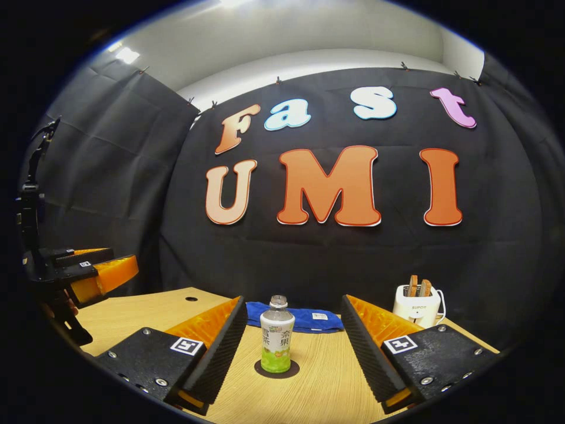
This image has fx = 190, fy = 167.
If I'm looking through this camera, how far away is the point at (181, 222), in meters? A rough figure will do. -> about 0.86 m
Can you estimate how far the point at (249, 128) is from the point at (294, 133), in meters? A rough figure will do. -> about 0.26 m
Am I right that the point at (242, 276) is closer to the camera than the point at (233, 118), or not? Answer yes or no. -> yes
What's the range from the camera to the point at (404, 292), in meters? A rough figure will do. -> about 0.39 m
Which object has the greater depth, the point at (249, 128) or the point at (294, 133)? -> the point at (249, 128)
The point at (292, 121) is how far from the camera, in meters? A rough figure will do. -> about 0.70 m
